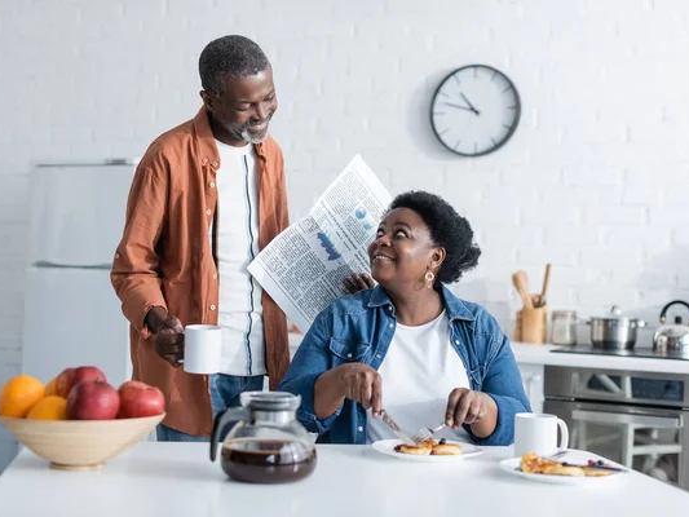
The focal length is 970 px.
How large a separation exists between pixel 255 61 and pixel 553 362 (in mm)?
1839

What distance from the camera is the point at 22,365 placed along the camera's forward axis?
174 inches

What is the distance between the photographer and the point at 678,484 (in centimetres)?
337

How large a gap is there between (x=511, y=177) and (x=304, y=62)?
1.11 meters

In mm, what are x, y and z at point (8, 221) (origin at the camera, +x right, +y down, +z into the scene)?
(-1738, -191, 5001)

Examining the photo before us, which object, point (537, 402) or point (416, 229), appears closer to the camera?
point (416, 229)

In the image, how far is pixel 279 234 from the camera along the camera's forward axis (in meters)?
2.35

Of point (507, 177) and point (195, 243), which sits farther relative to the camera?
point (507, 177)

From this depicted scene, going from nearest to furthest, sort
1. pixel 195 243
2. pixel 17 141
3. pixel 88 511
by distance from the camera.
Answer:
pixel 88 511, pixel 195 243, pixel 17 141

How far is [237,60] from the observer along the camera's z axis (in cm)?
216

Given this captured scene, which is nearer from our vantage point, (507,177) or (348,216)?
(348,216)

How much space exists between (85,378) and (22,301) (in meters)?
3.61

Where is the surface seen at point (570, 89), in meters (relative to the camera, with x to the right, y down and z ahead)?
(0.96, -0.72, 4.14)

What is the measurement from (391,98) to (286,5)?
2.26ft

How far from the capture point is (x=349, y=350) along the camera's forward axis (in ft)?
7.26

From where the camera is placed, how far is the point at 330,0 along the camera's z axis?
4.50m

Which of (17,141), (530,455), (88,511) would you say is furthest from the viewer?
(17,141)

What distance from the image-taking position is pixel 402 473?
65.7 inches

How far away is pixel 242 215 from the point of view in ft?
7.61

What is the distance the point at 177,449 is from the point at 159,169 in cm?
71

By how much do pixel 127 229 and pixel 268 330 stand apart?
405 millimetres

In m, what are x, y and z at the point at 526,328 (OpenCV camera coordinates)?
(0.75, 0.29, 4.01)

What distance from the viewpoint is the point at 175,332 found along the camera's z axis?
199 cm
